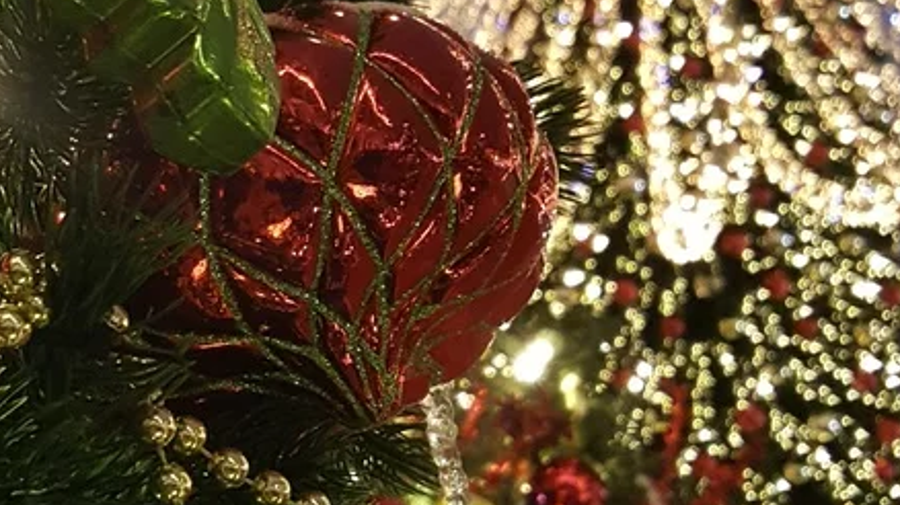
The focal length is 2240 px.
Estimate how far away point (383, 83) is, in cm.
52.8
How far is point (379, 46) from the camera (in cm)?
53.5
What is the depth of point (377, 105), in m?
0.527
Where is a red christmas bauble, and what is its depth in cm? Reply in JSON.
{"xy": [362, 212], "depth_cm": 52.6}
